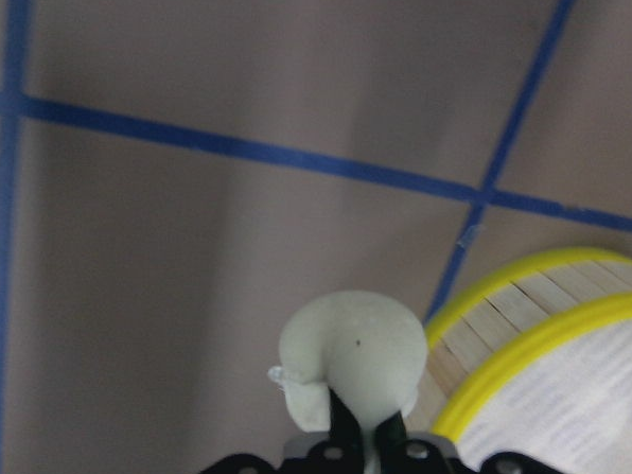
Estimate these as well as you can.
[request] How far is pixel [73, 163] from me, looking through this camera, in centimeters? No need to be exact. Leave out the unit.
[reply] 23
[request] How far is pixel [2, 37] from me, looking through this camera, in centimeters? No need to be exact. Leave out the unit.
[reply] 20
[request] How far is pixel [312, 286] from me, looking through this camera, in centimeters? No need to be exact. Leave out the unit.
[reply] 28
[request] How far is pixel [150, 322] from me, looking through this camera, in centimeters? No need to be exact. Leave out the unit.
[reply] 27
[request] How far is pixel [53, 207] from me, looking through this camera, in centimeters? No need to be exact. Leave out the unit.
[reply] 23
[request] How far is pixel [332, 333] from me, looking through this camera, in centimeters? No need to be exact. Leave out the unit.
[reply] 16
